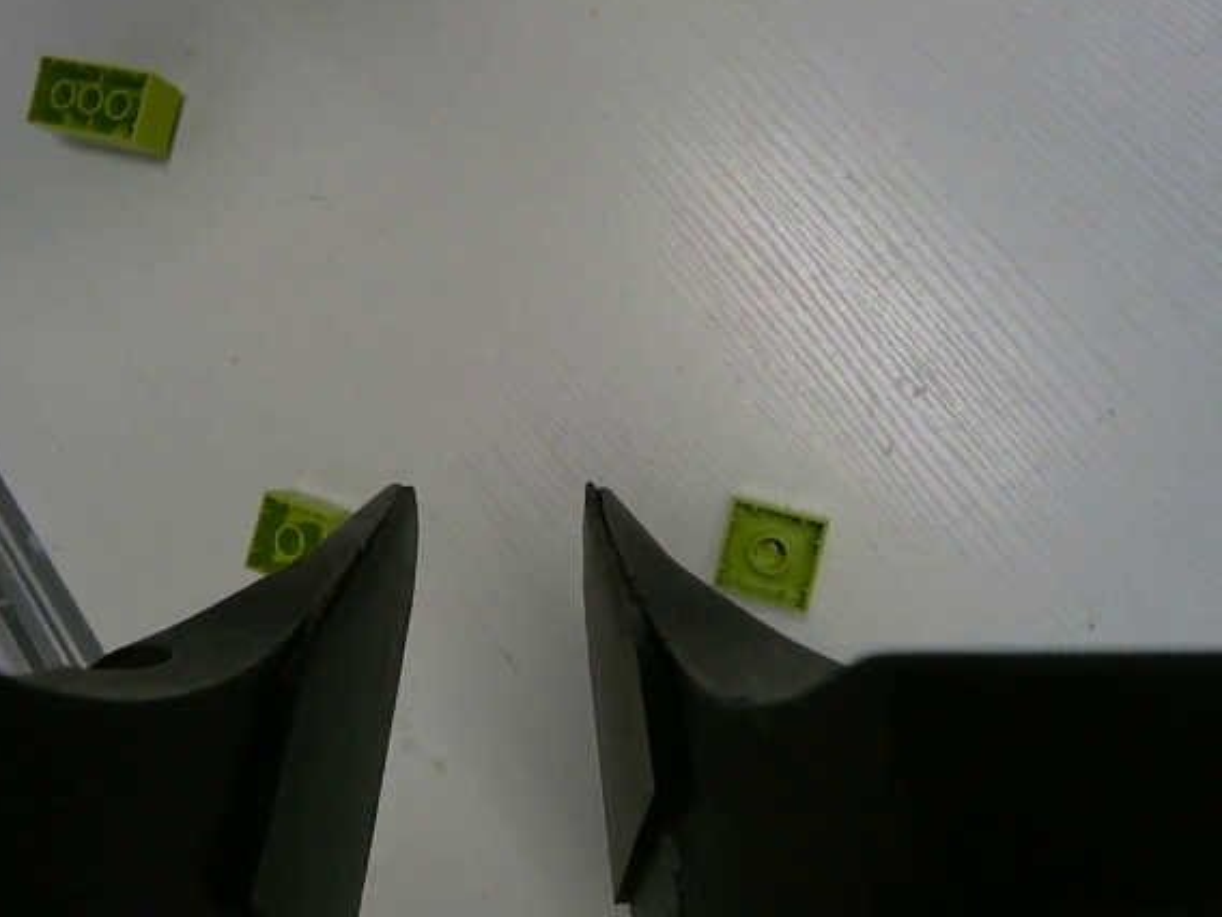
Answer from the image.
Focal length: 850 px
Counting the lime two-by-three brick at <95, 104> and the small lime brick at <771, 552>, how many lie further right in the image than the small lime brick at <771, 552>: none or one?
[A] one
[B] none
[B] none
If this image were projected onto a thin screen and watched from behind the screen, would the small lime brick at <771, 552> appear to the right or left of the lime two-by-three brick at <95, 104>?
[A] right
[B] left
[B] left
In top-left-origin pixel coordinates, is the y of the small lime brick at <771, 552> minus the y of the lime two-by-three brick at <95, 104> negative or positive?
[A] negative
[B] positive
[B] positive
